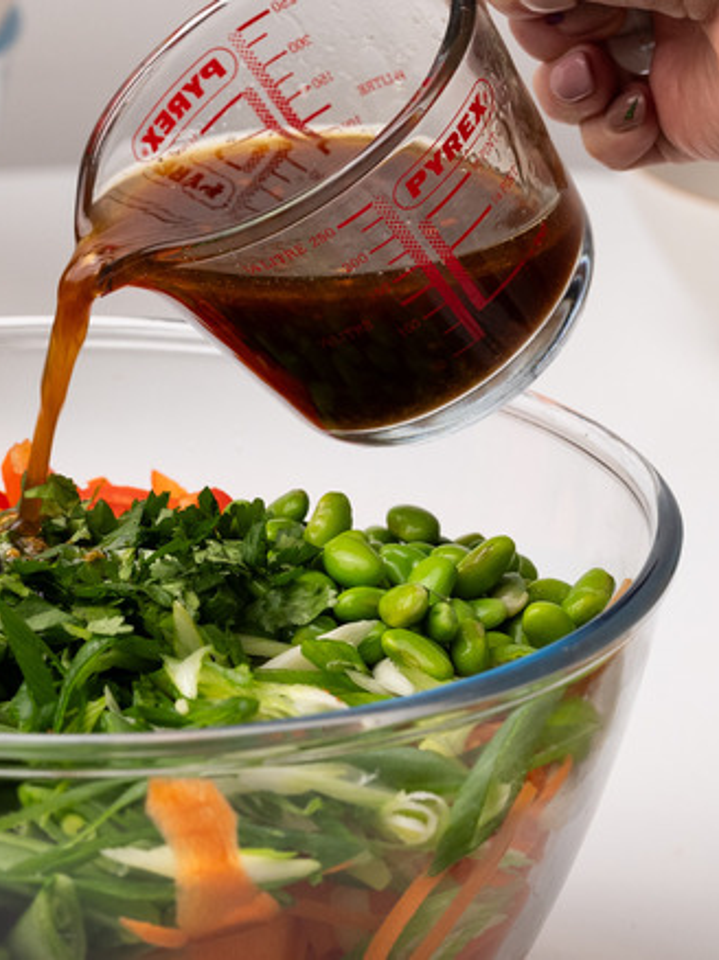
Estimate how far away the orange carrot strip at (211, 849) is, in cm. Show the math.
Edge pixels: (182, 778), (223, 931)
Actual size ≈ 3.1 cm
Size in the image = √((223 − 182)² + (931 − 778)²) = 158 px
Focal length ≈ 4520 px
Depth = focal length × actual size / size in the image = 4520 × 3.1 / 158 = 88.7 cm
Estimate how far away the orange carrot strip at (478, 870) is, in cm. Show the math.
Edge pixels: (536, 787), (420, 959)
Actual size ≈ 4.2 cm
Size in the image = √((536 − 420)² + (959 − 787)²) = 207 px
Depth = focal length × actual size / size in the image = 4520 × 4.2 / 207 = 91.7 cm
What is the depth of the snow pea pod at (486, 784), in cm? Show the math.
Edge pixels: (553, 698), (432, 869)
Actual size ≈ 4.2 cm
Size in the image = √((553 − 432)² + (869 − 698)²) = 209 px
Depth = focal length × actual size / size in the image = 4520 × 4.2 / 209 = 90.8 cm
